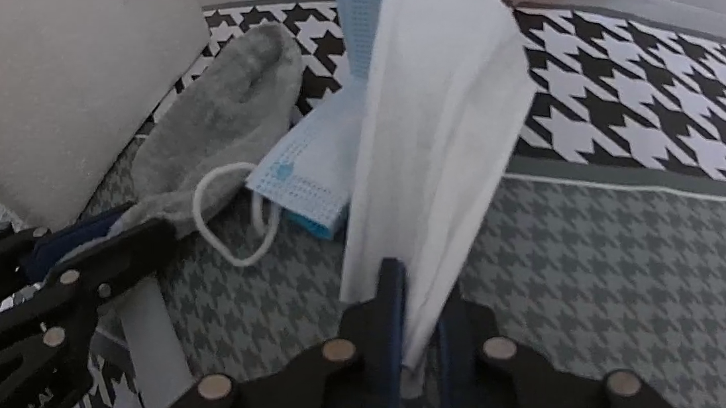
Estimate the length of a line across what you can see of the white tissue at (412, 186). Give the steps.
True size ≈ 4.1 cm
Edges: (356, 177), (489, 200)
Apparent size = √((489 - 356)² + (200 - 177)²) = 135 px
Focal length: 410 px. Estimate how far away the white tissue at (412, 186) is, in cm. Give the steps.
Distance = focal length × true size / apparent size = 410 × 4.1 / 135 = 12.5 cm
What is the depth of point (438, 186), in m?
0.12
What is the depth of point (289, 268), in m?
0.14
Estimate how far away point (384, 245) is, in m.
0.12
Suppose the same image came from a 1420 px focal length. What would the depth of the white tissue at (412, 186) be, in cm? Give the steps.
Distance = focal length × true size / apparent size = 1420 × 4.1 / 135 = 43.1 cm
